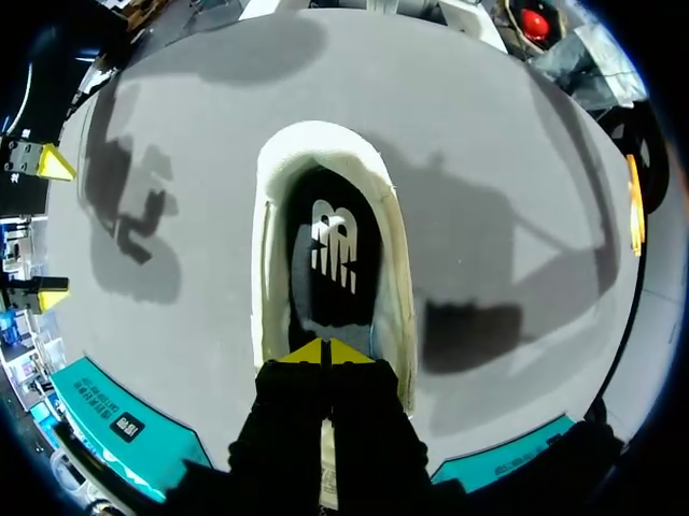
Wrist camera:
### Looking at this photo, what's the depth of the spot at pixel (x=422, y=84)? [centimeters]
Approximately 16.7 centimeters.

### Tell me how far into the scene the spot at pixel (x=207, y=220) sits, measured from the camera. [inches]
About 7.5 inches.

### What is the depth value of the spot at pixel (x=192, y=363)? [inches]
Close to 8.3 inches.

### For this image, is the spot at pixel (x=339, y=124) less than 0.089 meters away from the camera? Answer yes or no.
No

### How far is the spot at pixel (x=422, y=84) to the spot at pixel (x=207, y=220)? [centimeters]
Roughly 25.1 centimeters in a straight line.

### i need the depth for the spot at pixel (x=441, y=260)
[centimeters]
It's roughly 18.5 centimeters from the lens.

